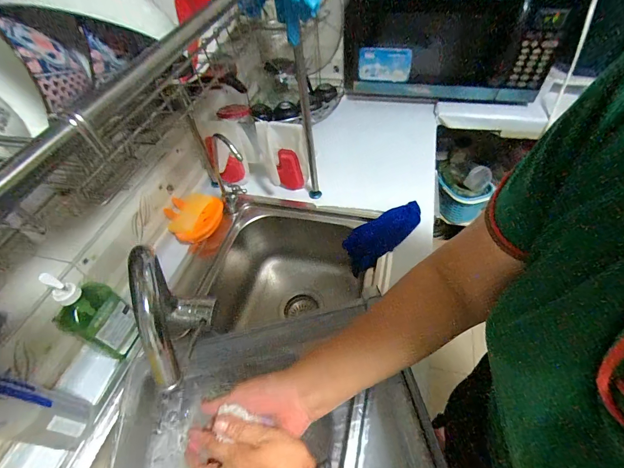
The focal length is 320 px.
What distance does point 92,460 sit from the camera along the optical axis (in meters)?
0.478

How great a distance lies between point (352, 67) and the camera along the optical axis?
93.2 cm

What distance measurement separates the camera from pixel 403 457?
42.5 centimetres

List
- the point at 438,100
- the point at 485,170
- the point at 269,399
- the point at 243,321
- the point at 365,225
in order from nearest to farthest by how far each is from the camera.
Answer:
1. the point at 269,399
2. the point at 365,225
3. the point at 243,321
4. the point at 438,100
5. the point at 485,170

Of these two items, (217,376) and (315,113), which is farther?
(315,113)

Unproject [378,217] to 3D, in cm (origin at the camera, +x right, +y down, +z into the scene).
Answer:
(14.4, -3.6, 68.7)

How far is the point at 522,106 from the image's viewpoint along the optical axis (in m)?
0.861

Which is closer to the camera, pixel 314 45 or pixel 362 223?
pixel 362 223

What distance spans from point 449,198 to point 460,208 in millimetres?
53

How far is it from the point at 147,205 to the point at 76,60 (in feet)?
1.252

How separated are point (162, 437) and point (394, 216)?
1.852ft

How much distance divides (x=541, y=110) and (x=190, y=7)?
88.4 cm

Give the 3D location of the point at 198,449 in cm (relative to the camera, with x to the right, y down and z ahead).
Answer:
(-12.8, 24.2, 35.7)

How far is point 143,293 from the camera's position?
1.093 ft

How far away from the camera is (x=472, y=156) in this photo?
115.2 centimetres

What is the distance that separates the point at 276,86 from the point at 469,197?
29.81 inches

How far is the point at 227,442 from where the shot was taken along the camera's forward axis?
0.334 metres

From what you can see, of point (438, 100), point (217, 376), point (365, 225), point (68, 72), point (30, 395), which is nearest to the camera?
point (68, 72)

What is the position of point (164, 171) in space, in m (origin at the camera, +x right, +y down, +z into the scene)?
(-0.320, -0.135, 0.685)

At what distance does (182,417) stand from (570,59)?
115.0 cm

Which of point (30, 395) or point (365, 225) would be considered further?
point (365, 225)

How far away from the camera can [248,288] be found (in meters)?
0.835

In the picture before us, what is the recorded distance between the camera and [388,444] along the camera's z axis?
439mm
